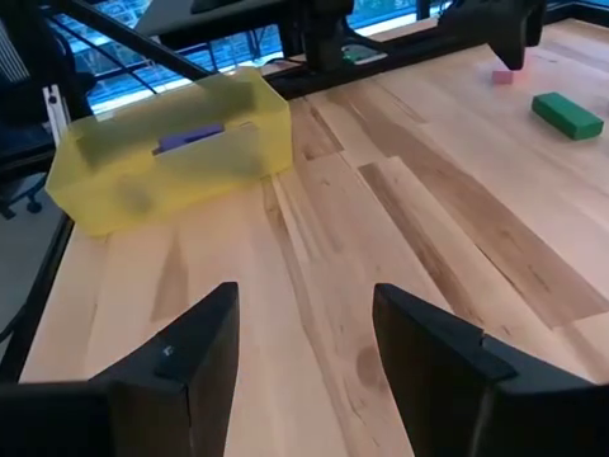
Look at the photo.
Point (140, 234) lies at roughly forty-one centimetres from the camera.
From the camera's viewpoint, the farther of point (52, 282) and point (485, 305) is point (52, 282).
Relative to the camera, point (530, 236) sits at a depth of thirty-one centimetres.
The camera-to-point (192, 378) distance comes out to six centimetres.
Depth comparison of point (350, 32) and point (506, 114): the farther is point (350, 32).
